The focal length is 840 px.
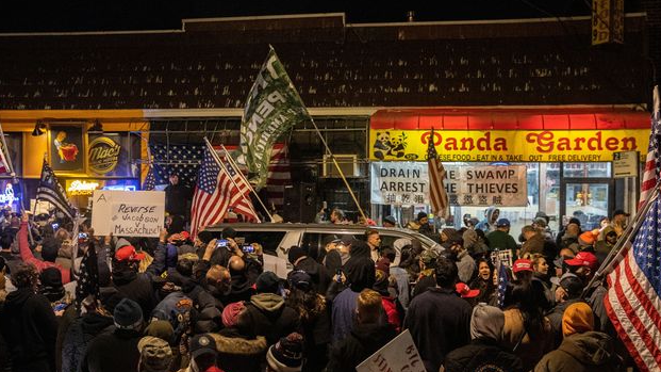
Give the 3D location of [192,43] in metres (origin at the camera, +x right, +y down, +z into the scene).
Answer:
(-3.77, -3.89, 22.64)

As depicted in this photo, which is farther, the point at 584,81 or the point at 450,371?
the point at 584,81

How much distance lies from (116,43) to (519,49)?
426 inches

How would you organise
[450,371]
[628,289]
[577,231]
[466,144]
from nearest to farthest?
[450,371], [628,289], [577,231], [466,144]

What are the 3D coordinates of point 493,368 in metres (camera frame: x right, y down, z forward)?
(1.01, 1.13, 5.21)

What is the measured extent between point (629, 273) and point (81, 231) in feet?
33.8

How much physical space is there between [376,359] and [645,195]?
10.1 ft

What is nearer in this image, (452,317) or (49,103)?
(452,317)

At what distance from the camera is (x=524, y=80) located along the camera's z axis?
68.1 ft

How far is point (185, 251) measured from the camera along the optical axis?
11.5 metres

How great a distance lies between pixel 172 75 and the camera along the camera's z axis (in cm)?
2211

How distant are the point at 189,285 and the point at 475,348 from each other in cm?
376

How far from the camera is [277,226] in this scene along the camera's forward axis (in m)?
12.9

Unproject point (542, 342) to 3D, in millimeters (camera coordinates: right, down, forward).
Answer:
(1687, 1247, 6718)

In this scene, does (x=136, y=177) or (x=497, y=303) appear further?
(x=136, y=177)

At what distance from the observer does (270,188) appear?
69.4 ft

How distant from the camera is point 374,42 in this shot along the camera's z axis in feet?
71.8

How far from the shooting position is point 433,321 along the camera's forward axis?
23.1 ft

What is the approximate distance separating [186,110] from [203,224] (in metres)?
8.78

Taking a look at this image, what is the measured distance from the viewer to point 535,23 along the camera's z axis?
21.3 meters

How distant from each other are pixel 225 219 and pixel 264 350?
1061 centimetres

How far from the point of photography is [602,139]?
19511mm

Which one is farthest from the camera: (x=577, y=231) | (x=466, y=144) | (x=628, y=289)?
(x=466, y=144)
